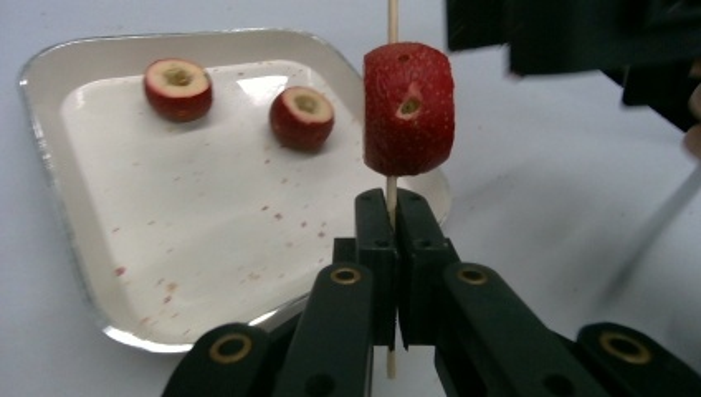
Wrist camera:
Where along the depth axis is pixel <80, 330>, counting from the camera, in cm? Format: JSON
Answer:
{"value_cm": 11.2}
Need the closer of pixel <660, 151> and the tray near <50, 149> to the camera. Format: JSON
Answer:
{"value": "tray near <50, 149>"}
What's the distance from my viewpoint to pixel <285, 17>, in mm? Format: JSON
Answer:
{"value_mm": 258}
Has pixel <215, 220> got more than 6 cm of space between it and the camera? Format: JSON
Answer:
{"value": true}
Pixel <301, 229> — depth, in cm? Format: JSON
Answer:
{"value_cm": 15.5}
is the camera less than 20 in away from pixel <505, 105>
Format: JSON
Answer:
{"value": true}
